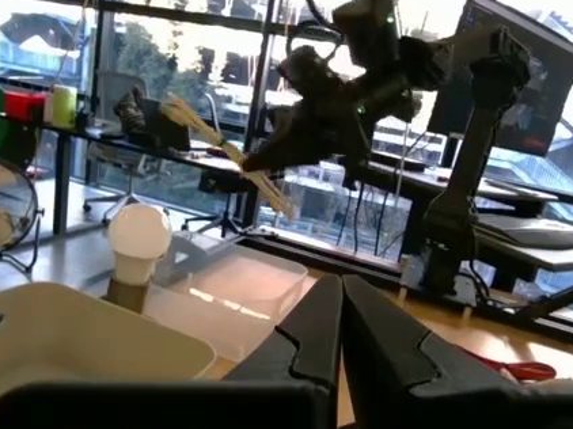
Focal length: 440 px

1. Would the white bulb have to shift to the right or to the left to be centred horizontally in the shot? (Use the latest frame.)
Right.
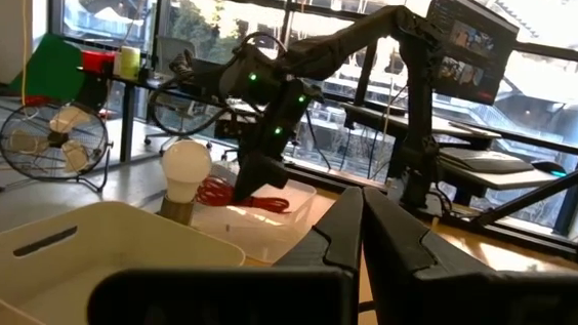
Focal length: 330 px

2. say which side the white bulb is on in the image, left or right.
Left.
